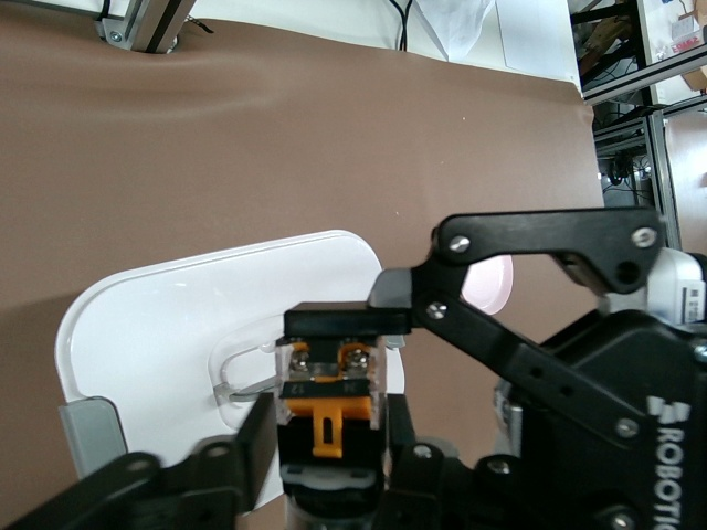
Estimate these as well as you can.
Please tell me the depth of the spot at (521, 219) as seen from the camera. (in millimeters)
~129 mm
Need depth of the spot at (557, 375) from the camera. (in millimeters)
~117 mm
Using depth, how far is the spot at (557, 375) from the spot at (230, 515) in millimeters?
~89 mm
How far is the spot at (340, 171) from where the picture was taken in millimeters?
~665 mm
